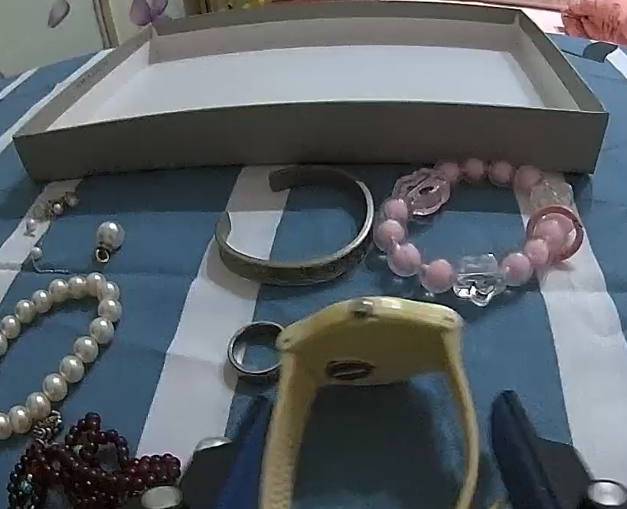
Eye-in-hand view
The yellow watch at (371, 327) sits 11.3 centimetres from the camera.
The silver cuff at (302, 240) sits 19.1 centimetres from the camera.
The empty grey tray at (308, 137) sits 21.6 centimetres from the camera.
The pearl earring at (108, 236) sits 19.7 centimetres from the camera.
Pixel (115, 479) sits 11.6 centimetres from the camera.
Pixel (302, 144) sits 22.0 centimetres from the camera.
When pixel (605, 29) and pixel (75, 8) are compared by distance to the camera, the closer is pixel (605, 29).
